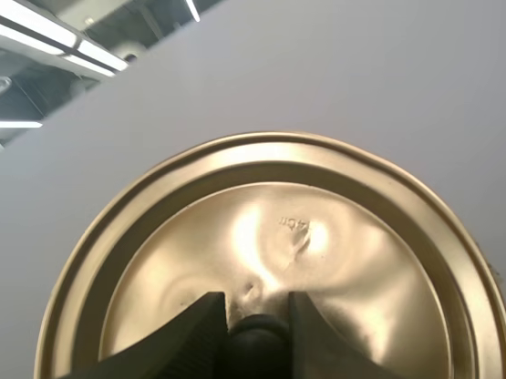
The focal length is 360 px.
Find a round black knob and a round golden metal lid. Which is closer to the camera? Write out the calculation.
Round black knob: pixel (253, 359), depth ≈ 10.8 cm
Round golden metal lid: pixel (255, 218), depth ≈ 14.2 cm
Depths: 10.8 < 14.2
Answer: round black knob
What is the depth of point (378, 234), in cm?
13.8
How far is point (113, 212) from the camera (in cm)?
13.9
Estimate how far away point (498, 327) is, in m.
0.119
